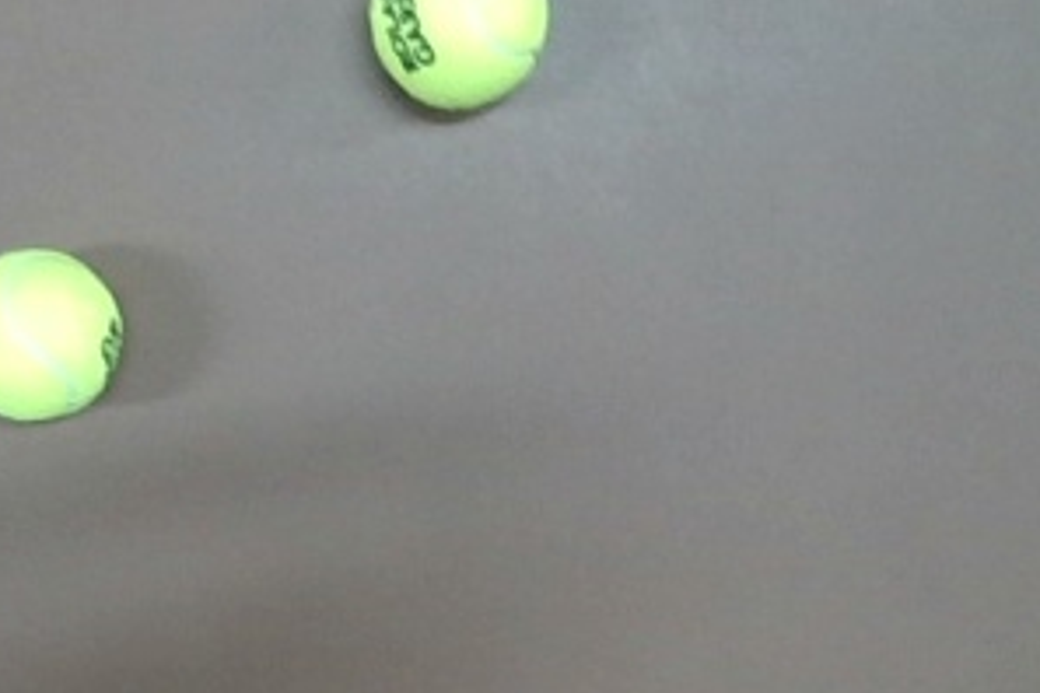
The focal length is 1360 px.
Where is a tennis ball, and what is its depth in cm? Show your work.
Position in the image: (460, 5)
Edges: (372, 15), (548, 15)
Size in the image = 548 - 372 = 176 px
Physical size ~ 6.5 cm
Distance from the camera = focal length * physical size / size in the image = 1360 * 6.5 / 176 = 50.2 cm
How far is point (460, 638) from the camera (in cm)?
59.5
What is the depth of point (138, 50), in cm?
55.7
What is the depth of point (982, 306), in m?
0.57
